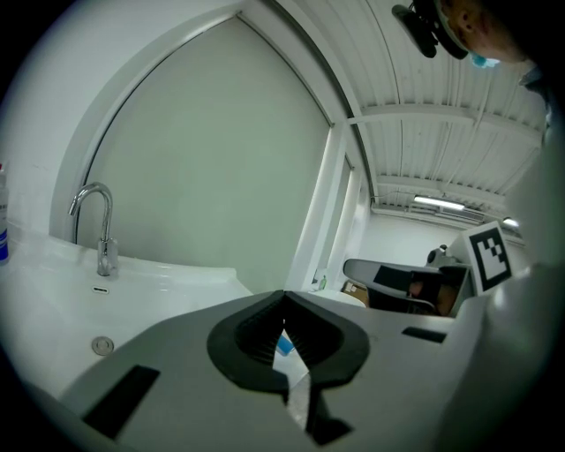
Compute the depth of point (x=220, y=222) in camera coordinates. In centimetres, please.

75.8 cm

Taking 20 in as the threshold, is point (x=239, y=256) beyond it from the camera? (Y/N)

Y

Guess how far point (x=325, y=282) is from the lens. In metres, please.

1.896 m

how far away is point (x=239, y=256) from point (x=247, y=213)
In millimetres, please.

311 mm

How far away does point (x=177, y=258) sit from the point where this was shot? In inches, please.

23.6 in

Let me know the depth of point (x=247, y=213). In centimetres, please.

89.1 cm

